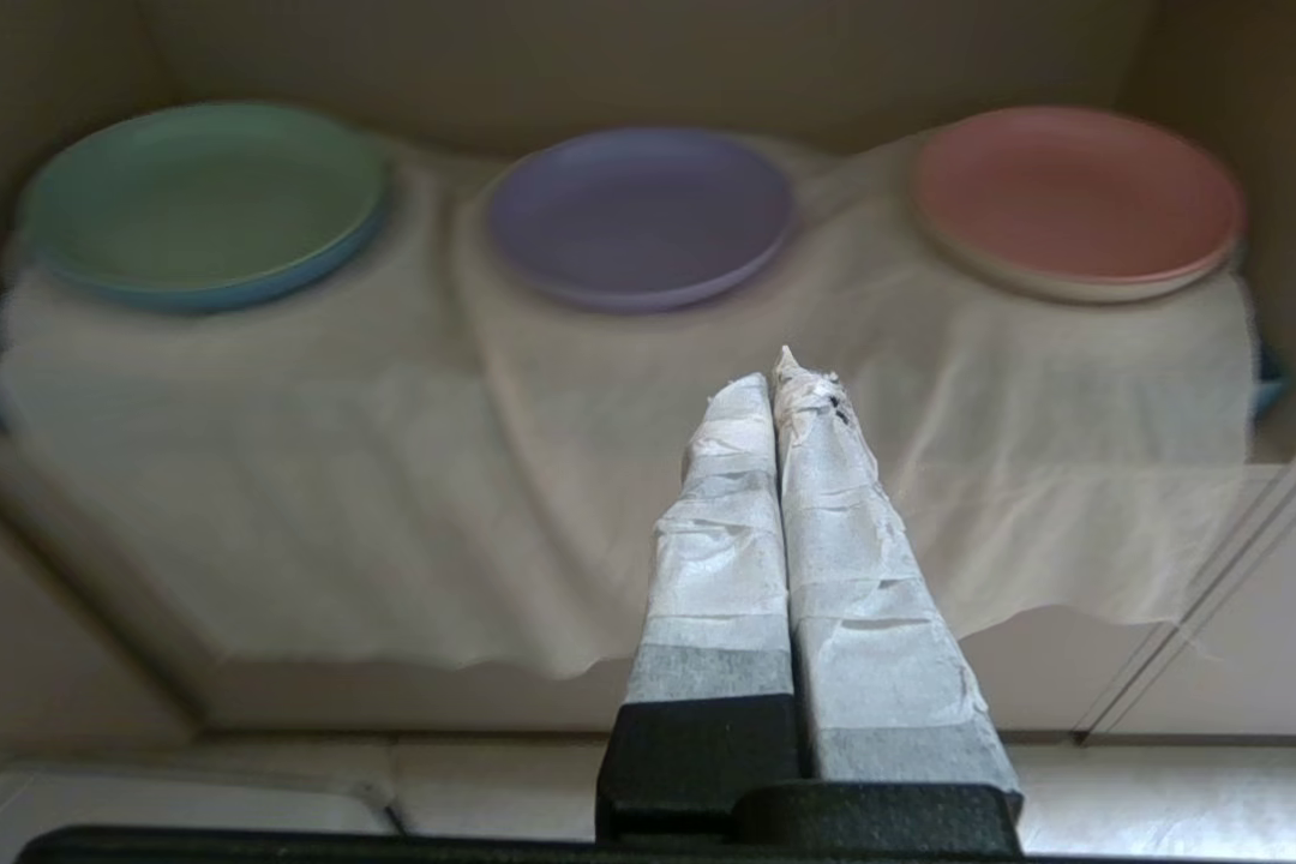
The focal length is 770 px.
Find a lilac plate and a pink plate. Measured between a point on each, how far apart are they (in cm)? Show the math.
Lilac plate: at (645, 214), depth: about 52.5 cm
Pink plate: at (1079, 199), depth: about 52.6 cm
Offset in the image plane: about 29.9 cm
Depth offset = 52.6 - 52.5 = 0.1 cm
Total distance = sqrt(offset in the image plane^2 + depth offset^2) = sqrt(29.9^2 + 0.1^2) = 29.9 cm
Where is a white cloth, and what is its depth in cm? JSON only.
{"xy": [515, 480], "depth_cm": 45.3}
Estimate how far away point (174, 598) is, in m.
0.546
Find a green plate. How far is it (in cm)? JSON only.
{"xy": [205, 192], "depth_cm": 50.7}
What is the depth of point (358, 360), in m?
0.431
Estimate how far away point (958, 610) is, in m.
0.532
